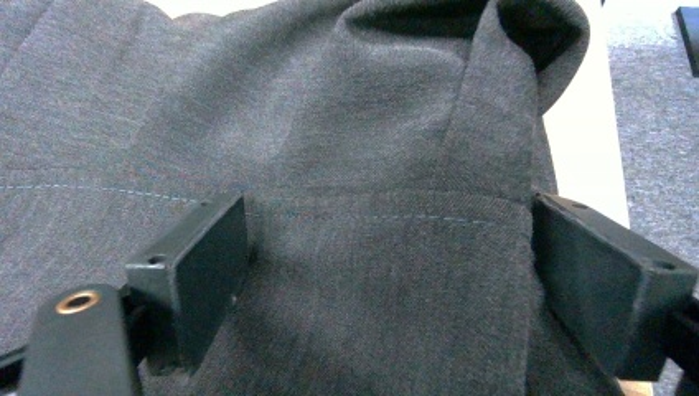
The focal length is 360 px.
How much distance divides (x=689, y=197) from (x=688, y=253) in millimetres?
141

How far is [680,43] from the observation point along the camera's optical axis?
102.0 centimetres

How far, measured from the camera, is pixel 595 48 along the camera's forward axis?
6.38 inches

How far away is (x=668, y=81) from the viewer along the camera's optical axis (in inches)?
37.52

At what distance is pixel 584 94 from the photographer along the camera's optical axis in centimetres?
14.8

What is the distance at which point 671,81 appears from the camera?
37.49 inches

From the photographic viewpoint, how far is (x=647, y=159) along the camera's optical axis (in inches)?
33.03

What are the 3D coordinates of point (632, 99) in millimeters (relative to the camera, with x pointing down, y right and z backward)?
(-257, 744, -933)

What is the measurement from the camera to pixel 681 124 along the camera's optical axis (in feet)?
2.884

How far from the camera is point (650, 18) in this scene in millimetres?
1086

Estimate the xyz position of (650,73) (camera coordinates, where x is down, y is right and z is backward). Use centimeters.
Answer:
(-34.0, 82.4, -97.3)

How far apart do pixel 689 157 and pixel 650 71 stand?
0.293 meters
